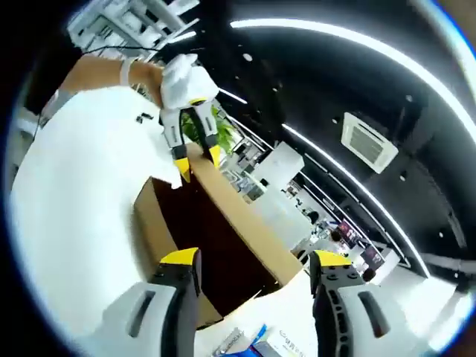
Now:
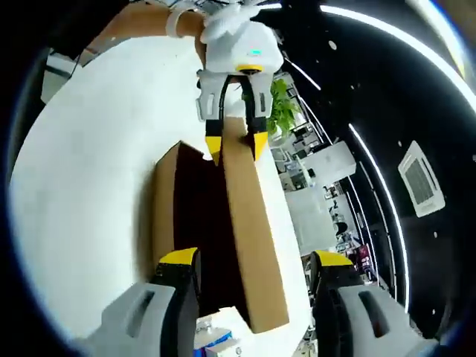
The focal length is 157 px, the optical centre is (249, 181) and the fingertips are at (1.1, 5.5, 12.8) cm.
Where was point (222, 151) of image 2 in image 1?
[190, 168]
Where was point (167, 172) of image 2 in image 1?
[149, 205]
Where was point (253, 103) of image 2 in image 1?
[202, 126]
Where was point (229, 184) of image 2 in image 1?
[210, 191]
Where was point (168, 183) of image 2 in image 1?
[154, 215]
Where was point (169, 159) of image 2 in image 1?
[147, 193]
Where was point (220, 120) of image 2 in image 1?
[183, 144]
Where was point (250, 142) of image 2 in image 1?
[208, 156]
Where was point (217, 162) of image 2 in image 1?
[189, 179]
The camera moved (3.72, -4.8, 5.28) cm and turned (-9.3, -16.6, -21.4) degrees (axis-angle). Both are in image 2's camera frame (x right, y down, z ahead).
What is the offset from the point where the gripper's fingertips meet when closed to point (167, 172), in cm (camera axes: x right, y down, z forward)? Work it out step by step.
Same point in image 1: (149, 205)
Lens distortion: too large to triangulate
Estimated depth ≈ 24.2 cm
Right of the camera ≈ -14.0 cm
Down from the camera ≈ -1.6 cm
From the fingertips = (right, down, depth) - fingertips = (-14.0, -1.6, 24.2) - (1.1, 5.5, 12.8) = (-15.1, -7.1, 11.4) cm
If I closed now, would that point be between the fingertips? no
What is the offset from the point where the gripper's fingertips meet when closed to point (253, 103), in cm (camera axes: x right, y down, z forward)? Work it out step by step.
Same point in image 1: (202, 126)
Lens distortion: too large to triangulate
Estimated depth ≈ 19.1 cm
Right of the camera ≈ 0.6 cm
Down from the camera ≈ -10.3 cm
From the fingertips = (right, down, depth) - fingertips = (0.6, -10.3, 19.1) - (1.1, 5.5, 12.8) = (-0.5, -15.8, 6.3) cm
If I closed now, would that point be between the fingertips? no
